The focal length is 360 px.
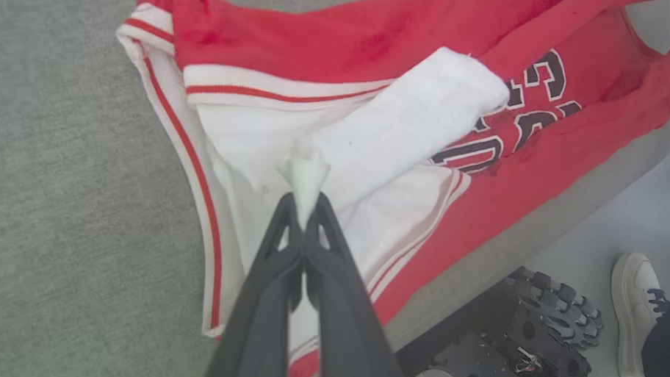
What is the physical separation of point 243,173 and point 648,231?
1.245 m

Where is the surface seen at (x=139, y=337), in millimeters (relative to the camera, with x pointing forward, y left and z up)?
(163, 90, -69)

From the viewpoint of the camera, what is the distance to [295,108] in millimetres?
182

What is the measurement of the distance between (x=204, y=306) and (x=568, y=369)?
1.889ft

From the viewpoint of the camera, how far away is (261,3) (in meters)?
0.197

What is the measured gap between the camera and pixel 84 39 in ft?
0.526

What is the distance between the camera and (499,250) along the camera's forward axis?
0.264 metres

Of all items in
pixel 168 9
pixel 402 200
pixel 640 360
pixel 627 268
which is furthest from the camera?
pixel 627 268

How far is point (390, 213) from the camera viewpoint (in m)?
0.205

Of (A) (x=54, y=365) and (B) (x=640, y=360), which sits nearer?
(A) (x=54, y=365)

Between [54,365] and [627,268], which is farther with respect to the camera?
[627,268]

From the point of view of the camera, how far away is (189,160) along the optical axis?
0.173 m

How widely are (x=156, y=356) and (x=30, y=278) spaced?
64 millimetres

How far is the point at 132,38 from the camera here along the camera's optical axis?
0.164m

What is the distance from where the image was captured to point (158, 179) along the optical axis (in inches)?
6.61

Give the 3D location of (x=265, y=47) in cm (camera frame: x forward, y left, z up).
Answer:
(17.8, 3.5, 7.2)

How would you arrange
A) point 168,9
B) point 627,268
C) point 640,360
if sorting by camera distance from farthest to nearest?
1. point 627,268
2. point 640,360
3. point 168,9

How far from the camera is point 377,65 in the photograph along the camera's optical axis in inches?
8.11

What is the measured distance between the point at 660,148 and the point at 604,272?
28.04 inches

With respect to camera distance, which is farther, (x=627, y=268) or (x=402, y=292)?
(x=627, y=268)

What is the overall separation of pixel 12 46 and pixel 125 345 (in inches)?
5.71

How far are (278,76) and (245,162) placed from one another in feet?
0.157

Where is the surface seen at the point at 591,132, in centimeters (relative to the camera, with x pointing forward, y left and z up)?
(27.5, -19.4, 4.2)
